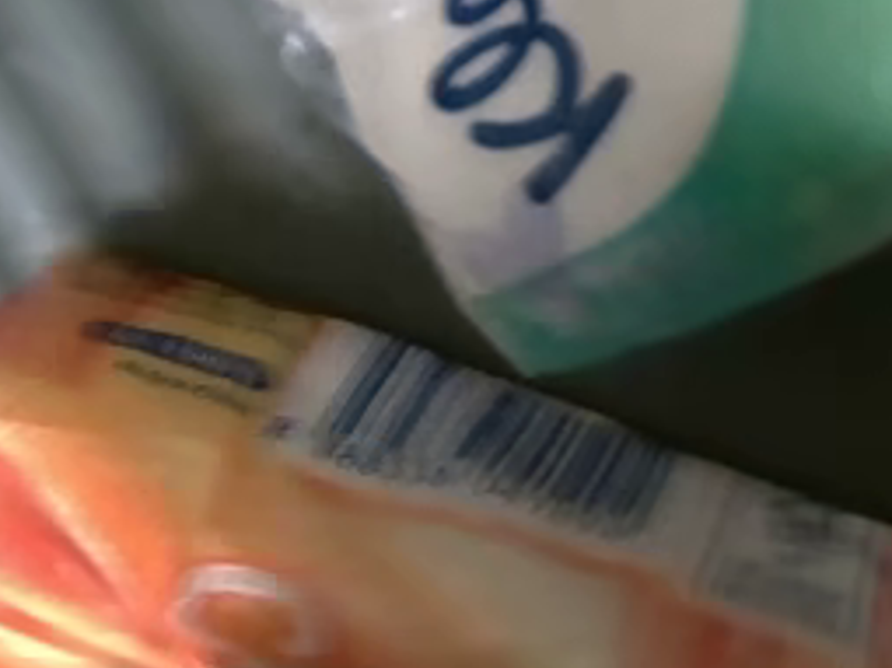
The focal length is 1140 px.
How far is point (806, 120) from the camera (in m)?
0.054
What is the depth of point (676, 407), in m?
0.089
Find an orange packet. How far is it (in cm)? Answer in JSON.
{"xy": [218, 491], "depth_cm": 7.1}
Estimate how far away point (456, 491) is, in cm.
7.4
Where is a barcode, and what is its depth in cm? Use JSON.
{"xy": [428, 424], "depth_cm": 7.9}
